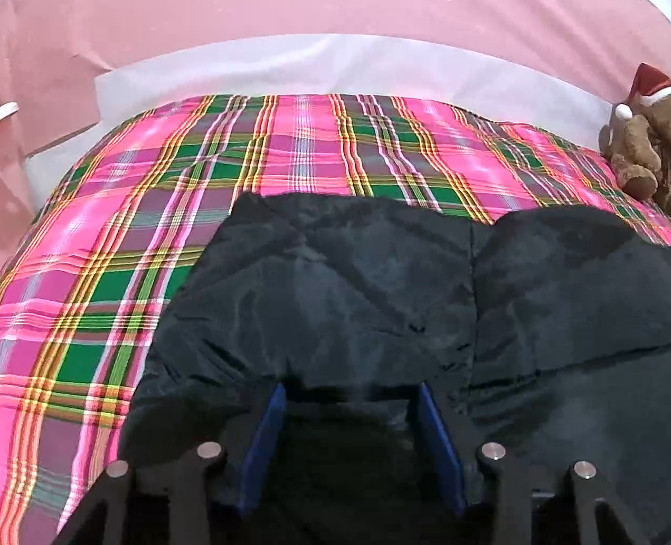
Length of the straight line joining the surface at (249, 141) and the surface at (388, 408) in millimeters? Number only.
434
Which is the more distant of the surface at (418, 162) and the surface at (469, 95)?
surface at (469, 95)
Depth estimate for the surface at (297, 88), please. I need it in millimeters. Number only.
646
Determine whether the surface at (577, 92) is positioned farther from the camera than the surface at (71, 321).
yes
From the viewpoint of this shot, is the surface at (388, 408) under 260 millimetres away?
yes
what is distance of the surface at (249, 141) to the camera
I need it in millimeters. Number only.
437
